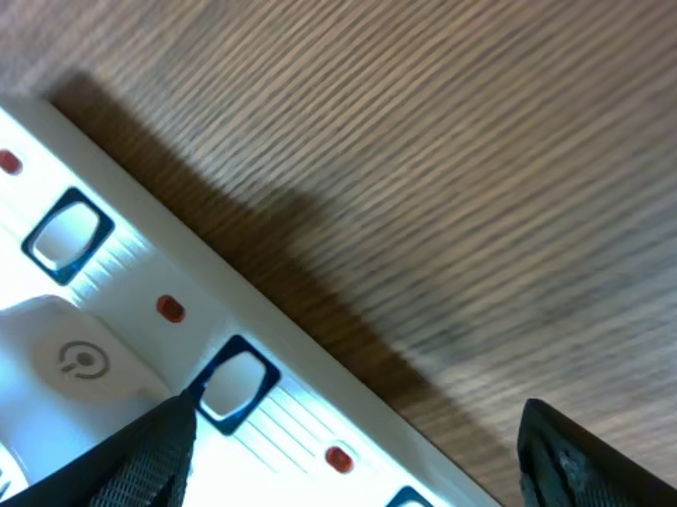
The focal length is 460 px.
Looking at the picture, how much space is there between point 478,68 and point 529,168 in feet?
0.08

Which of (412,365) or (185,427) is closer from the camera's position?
(185,427)

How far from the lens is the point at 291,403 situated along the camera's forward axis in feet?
0.36

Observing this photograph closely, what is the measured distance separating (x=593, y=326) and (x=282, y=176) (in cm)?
8.3

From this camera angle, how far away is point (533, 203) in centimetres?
10.2

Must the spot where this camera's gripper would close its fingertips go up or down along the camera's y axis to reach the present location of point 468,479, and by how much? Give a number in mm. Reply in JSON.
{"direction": "down", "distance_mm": 26}

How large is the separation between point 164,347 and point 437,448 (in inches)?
3.02

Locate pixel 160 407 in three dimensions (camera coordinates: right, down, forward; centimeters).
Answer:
(-3.2, 2.8, 8.5)

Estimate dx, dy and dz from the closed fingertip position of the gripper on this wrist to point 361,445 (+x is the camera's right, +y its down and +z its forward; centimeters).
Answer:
(0.2, 1.1, 1.3)

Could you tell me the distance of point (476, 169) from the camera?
10.4 cm

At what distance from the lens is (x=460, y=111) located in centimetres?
10.1

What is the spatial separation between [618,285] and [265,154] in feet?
0.29

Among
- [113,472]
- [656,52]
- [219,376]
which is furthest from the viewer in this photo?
[219,376]

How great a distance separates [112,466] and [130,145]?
8.8cm

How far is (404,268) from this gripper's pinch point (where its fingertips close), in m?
0.04

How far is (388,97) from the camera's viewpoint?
0.10 meters

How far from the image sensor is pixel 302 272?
0.399ft

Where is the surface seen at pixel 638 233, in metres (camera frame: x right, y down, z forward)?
(0.066, -0.005, 0.097)

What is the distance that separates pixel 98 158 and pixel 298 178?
0.06 m

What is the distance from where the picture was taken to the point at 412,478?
4.17 inches

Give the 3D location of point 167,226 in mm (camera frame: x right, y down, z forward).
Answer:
(-45, -7, 122)

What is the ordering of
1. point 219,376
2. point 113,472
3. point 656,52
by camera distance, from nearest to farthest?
point 113,472 → point 656,52 → point 219,376

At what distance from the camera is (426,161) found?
10.6cm

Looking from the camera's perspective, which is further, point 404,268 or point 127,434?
point 404,268

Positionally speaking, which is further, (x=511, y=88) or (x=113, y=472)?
(x=511, y=88)

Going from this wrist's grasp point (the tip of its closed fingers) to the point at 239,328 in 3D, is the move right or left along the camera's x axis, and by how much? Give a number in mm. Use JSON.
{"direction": "left", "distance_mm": 27}

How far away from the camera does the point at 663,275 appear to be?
0.10 metres
